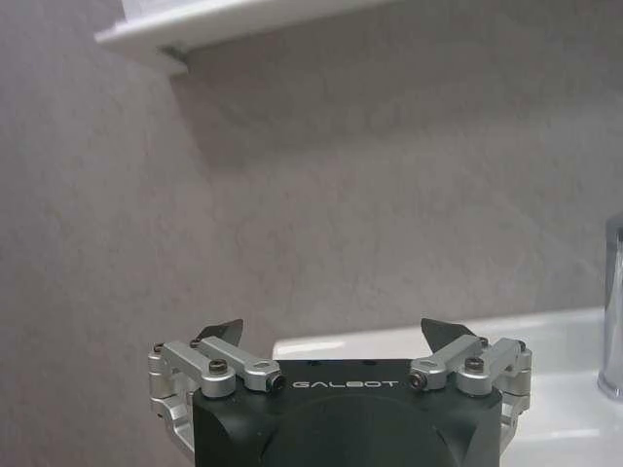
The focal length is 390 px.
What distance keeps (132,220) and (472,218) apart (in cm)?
43.9

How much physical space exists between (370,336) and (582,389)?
24.3 centimetres

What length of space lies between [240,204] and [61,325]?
348mm

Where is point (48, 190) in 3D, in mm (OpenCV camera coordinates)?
(-367, -66, 523)

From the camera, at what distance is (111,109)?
485mm

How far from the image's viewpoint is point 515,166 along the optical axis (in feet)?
1.440

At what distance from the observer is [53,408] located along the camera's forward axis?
0.612 metres

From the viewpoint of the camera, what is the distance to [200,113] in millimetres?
470

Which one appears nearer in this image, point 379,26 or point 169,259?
point 379,26

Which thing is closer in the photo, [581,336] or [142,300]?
[581,336]

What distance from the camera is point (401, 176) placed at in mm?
454

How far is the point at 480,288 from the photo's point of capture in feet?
1.545

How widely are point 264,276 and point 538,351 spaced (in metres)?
0.351

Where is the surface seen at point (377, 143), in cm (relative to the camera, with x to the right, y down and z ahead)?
(7.4, -11.1, 44.9)

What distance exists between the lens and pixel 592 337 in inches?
17.66

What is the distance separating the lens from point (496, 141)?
1.424 feet

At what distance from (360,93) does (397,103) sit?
4.4 cm

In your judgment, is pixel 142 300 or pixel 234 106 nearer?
pixel 234 106

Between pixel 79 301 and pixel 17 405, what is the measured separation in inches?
9.16

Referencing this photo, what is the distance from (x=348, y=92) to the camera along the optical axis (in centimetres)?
44.0

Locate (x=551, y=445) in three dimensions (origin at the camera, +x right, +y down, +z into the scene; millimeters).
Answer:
(238, 207, 380)
